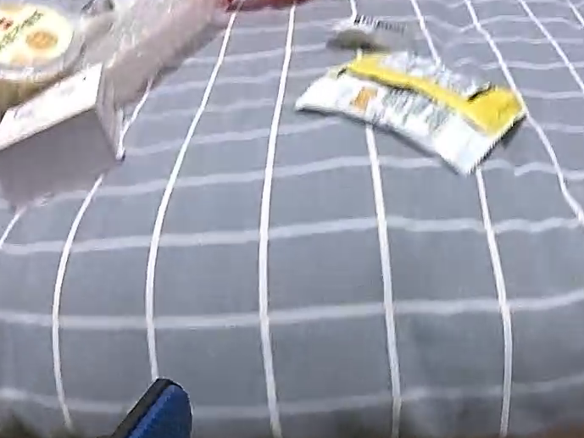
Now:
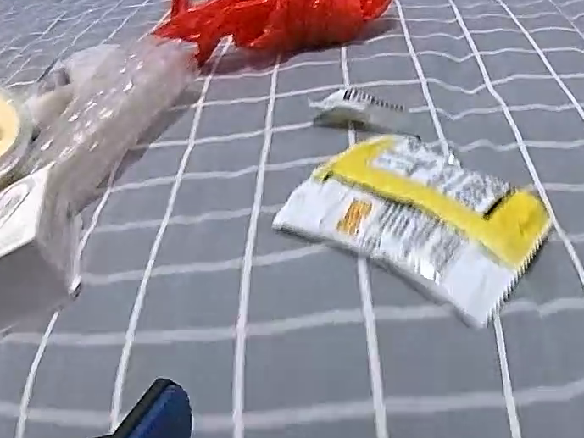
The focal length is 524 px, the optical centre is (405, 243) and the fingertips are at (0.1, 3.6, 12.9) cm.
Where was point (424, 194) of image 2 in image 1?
[420, 82]
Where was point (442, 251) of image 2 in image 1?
[433, 120]
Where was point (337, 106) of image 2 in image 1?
[348, 29]
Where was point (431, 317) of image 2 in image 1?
[425, 166]
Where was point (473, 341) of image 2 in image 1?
[459, 185]
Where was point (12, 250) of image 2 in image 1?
[73, 114]
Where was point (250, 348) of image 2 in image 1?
[275, 185]
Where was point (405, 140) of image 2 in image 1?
[405, 53]
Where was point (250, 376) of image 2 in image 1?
[275, 204]
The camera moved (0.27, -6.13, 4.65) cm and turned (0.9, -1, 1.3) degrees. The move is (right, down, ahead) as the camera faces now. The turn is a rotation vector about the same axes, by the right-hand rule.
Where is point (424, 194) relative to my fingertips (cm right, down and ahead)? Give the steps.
Same point in image 1: (420, 82)
Lens distortion: small
With the camera's turn undone = (420, 82) rotated by (-0.9, 1, -1.3) degrees = (426, 90)
Disparity in y = 90 − 194 = -104 px
Pixels from centre = 90 − 243 = -153 px
Depth = (focal length × move down − pixels from centre × move ahead) ÷ disparity = (524 × (-6.13) − (-153) × 4.65) ÷ (-104) = (-3212.12 − (-711.45)) ÷ (-104) = -2500.67 ÷ (-104) = 24.0 cm
Right of the camera = (x − centre x) × depth ÷ focal length = (424 − 405) × 24.0 ÷ 524 = 0.9 cm
Down from the camera = (y − centre y) × depth ÷ focal length = (194 − 243) × 24.0 ÷ 524 = -2.2 cm
From the fingertips = (right, down, depth) − fingertips = (0.9, -2.2, 24.0) − (0.1, 3.6, 12.9) = (0.8, -5.8, 11.1) cm
Between the fingers? no
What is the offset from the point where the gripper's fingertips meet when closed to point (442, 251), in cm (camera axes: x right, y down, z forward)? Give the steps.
Same point in image 1: (433, 120)
Lens distortion: small
With the camera's turn undone = (433, 120) rotated by (-0.9, 1, -1.3) degrees = (439, 128)
Disparity in y = 128 − 251 = -123 px
Pixels from centre = 128 − 243 = -115 px
Depth = (focal length × move down − pixels from centre × move ahead) ÷ disparity = (524 × (-6.13) − (-115) × 4.65) ÷ (-123) = (-3212.12 − (-534.75)) ÷ (-123) = -2677.37 ÷ (-123) = 21.8 cm
Right of the camera = (x − centre x) × depth ÷ focal length = (442 − 405) × 21.8 ÷ 524 = 1.5 cm
Down from the camera = (y − centre y) × depth ÷ focal length = (251 − 243) × 21.8 ÷ 524 = 0.3 cm
From the fingertips = (right, down, depth) − fingertips = (1.5, 0.3, 21.8) − (0.1, 3.6, 12.9) = (1.4, -3.3, 8.9) cm
Between the fingers? no
